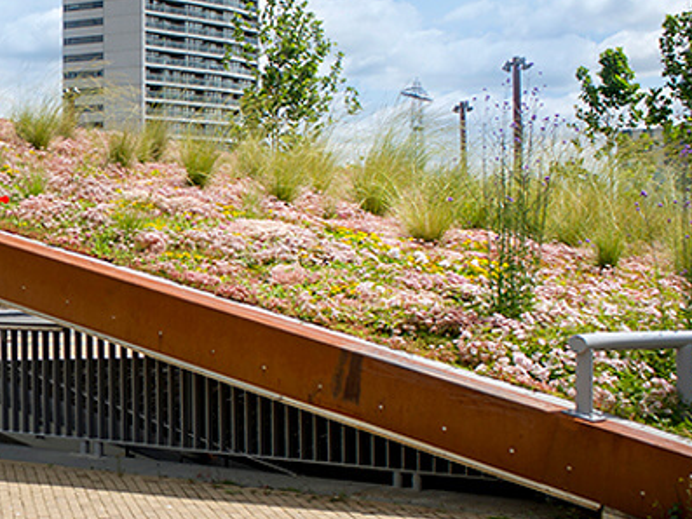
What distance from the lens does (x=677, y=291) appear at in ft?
24.1

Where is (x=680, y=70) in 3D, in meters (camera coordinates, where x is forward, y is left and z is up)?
(21.06, -7.72, 4.39)

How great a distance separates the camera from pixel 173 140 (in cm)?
1129

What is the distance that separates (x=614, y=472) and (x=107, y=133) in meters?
8.00

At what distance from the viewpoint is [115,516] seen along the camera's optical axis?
5102 mm

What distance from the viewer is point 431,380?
5.40 meters

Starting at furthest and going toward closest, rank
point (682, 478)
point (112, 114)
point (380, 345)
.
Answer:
point (112, 114) → point (380, 345) → point (682, 478)

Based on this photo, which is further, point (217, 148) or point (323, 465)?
point (217, 148)

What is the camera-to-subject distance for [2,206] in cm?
759

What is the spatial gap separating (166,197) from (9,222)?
1.81m

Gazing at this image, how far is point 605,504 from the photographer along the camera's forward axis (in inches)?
197

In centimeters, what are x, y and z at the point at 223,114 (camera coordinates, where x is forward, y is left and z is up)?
(1177, 164, 196)

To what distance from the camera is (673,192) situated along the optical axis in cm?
877

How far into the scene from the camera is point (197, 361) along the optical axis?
6.06 meters

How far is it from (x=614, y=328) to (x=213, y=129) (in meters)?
6.13

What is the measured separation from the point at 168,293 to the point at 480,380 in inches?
87.2

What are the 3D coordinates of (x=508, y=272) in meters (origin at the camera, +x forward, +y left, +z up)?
(6.66, -1.19, -0.09)

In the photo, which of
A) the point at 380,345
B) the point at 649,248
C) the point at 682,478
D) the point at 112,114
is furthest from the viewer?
the point at 112,114

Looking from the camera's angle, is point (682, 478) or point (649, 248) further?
point (649, 248)

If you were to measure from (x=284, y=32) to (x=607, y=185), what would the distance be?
9.80 metres

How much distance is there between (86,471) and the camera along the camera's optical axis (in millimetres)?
6349

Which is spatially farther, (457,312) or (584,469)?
(457,312)

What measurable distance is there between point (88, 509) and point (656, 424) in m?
3.35
